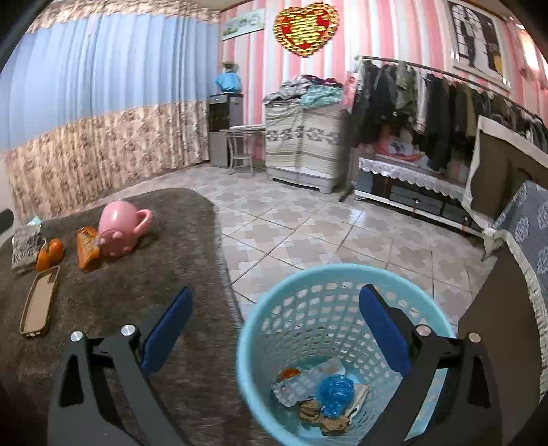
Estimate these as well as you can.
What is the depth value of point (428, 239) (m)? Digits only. 1.272
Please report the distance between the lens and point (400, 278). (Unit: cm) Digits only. 25.3
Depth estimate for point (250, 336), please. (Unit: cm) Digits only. 18.0
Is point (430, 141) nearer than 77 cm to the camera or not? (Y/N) N
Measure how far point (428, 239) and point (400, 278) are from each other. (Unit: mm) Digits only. 1409
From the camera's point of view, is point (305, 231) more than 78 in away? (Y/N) N
